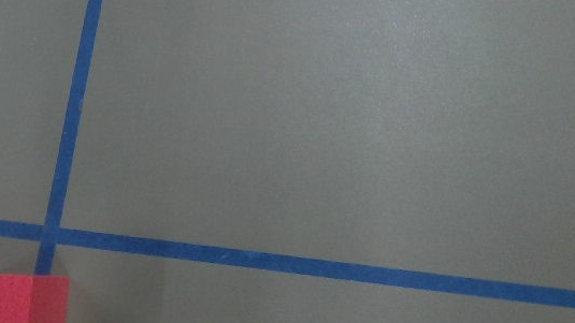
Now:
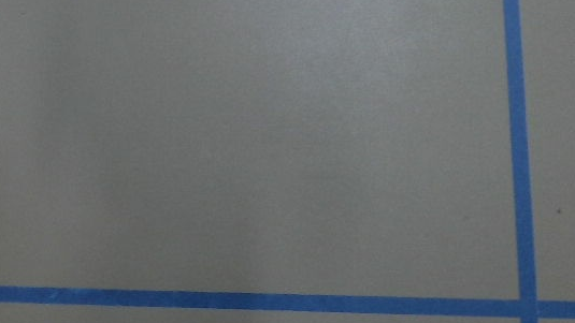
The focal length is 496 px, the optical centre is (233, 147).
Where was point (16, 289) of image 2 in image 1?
[185, 245]
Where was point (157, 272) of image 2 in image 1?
[332, 241]
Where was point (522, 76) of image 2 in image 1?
out of view
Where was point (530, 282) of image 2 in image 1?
out of view
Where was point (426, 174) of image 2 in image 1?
out of view
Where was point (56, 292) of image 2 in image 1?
[226, 252]
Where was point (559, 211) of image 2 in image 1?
out of view
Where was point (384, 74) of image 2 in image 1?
out of view
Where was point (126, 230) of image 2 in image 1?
[301, 196]
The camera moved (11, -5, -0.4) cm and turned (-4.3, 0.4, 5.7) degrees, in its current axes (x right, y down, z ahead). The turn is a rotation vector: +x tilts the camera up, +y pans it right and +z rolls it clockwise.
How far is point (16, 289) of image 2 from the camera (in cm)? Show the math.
Same point in image 1: (185, 245)
Lens distortion: small
Without the rotation = (185, 245) rotated by (4.3, -0.4, -5.7) degrees = (190, 211)
Disparity in x = 190 - 16 = 174 px
Pixels from centre = 190 - 233 = -43 px
Depth = (focal length · move right - pixels from centre · move ahead) / disparity = (496 · 11 - (-43) · (-0.4)) / 174 = (5456 - 17.2) / 174 = 5438.8 / 174 = 31.3 cm
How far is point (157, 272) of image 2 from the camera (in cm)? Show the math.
Same point in image 1: (332, 241)
Lens distortion: small
Without the rotation = (332, 241) rotated by (4.3, -0.4, -5.7) degrees = (334, 193)
Disparity in x = 334 - 157 = 177 px
Pixels from centre = 334 - 233 = 101 px
Depth = (focal length · move right - pixels from centre · move ahead) / disparity = (496 · 11 - 101 · (-0.4)) / 177 = (5456 - (-40.4)) / 177 = 5496.4 / 177 = 31.1 cm
